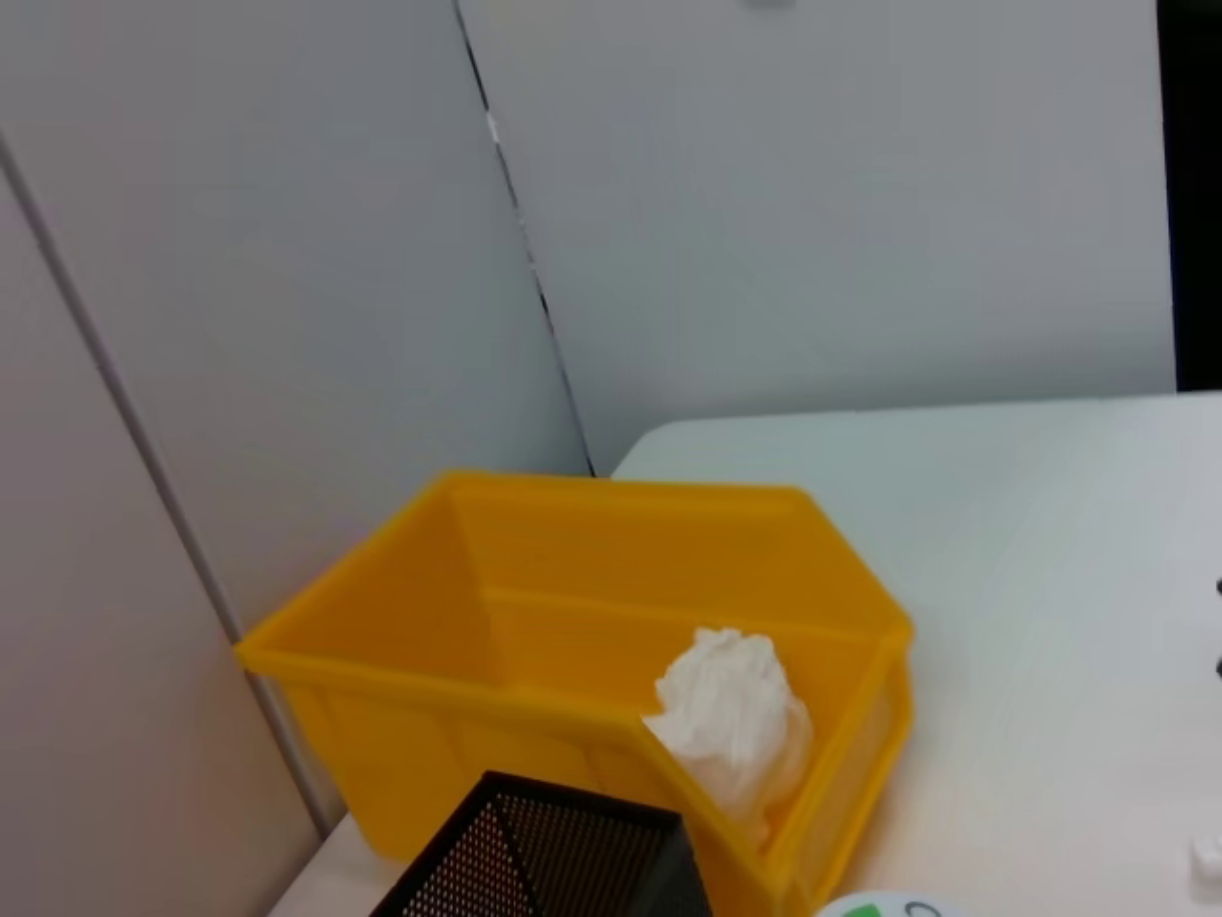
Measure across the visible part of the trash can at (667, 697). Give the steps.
Real size ≈ 24.3 cm
Edges: (276, 680), (911, 708)
Size in pixels = √((911 - 276)² + (708 - 680)²) = 636 px
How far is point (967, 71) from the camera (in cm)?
66.6
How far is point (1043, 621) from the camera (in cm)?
52.6
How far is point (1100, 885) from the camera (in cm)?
39.8
